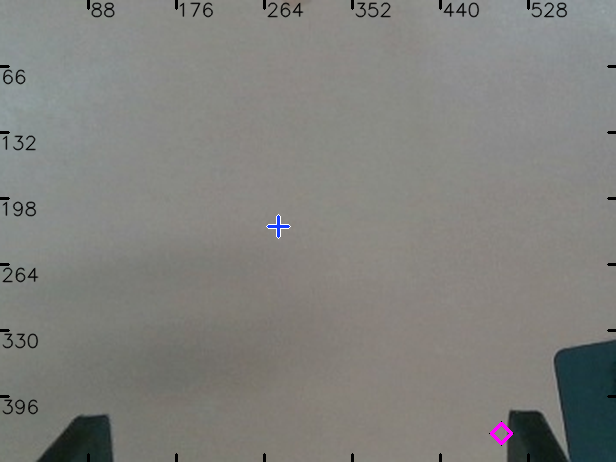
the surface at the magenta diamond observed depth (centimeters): 62
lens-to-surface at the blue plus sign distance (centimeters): 60
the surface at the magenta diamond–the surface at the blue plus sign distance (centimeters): 28
